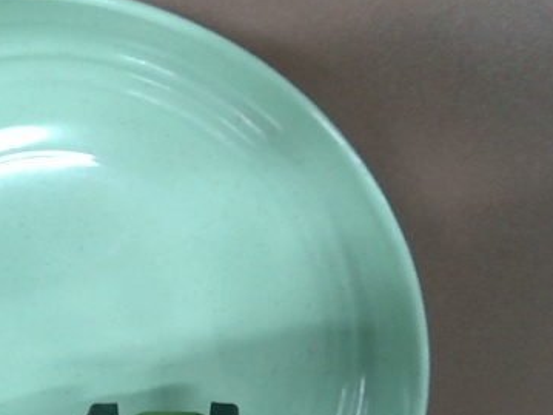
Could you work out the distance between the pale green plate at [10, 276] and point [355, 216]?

98 mm

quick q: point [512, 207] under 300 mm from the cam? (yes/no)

yes

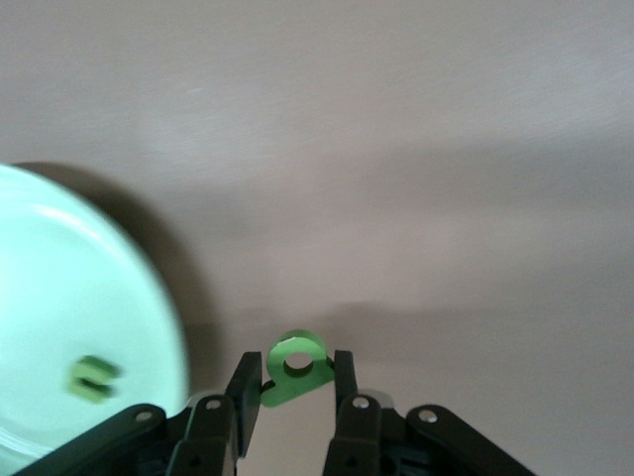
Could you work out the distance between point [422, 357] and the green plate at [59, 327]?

199 mm

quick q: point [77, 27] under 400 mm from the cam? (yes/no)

yes

